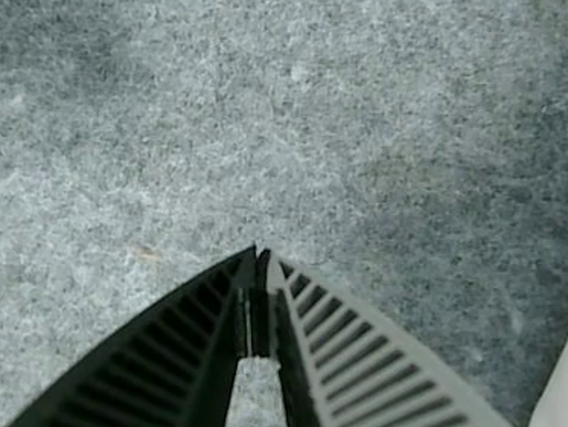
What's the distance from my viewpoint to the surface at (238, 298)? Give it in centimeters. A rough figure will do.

12 centimeters.

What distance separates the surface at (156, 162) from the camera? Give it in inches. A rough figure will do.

7 inches.

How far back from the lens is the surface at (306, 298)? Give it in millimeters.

110 millimeters.

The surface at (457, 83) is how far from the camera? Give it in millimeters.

164 millimeters.

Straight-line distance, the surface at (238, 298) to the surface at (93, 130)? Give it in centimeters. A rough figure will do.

7 centimeters.

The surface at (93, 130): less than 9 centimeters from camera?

No.

